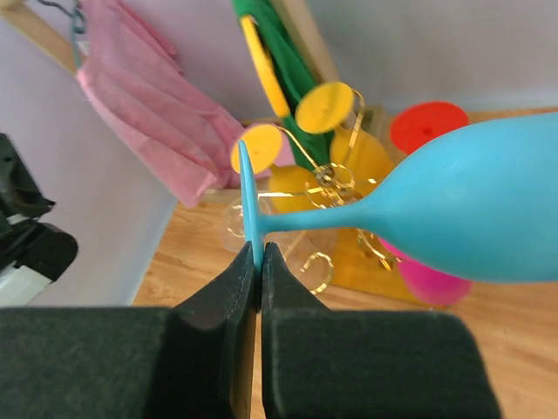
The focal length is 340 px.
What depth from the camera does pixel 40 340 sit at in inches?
1.28

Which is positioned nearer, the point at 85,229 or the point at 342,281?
the point at 342,281

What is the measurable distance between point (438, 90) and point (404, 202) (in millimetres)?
679

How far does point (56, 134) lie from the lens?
784 mm

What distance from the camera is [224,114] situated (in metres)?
0.931

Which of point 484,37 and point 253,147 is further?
point 484,37

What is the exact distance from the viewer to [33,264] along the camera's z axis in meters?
0.459

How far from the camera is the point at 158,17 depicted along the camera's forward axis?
778 mm

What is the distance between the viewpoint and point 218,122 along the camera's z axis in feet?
2.999

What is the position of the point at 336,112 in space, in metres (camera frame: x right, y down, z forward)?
(0.071, -0.112, 0.399)

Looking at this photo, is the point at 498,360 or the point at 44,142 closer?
the point at 498,360

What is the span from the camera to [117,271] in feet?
3.105

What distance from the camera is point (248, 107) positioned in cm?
98.4

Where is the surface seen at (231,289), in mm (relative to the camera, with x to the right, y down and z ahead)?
(-12, 23, 93)

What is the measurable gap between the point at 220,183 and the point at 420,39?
0.531 m

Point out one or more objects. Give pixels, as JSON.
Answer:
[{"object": "wine glass bowl", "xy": [471, 205]}]

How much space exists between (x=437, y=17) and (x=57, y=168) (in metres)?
0.853

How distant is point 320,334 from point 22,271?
0.548m
